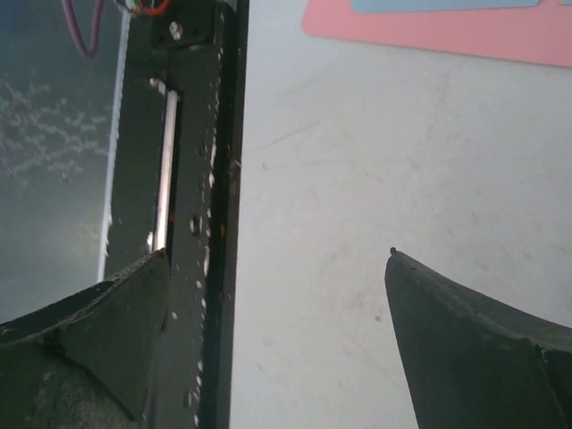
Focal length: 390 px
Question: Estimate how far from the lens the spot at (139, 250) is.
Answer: approximately 370 mm

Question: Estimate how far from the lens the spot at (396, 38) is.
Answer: approximately 306 mm

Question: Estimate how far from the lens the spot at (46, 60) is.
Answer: approximately 454 mm

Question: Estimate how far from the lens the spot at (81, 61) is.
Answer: approximately 432 mm

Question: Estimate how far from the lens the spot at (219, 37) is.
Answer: approximately 367 mm

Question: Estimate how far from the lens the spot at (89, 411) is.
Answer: approximately 84 mm

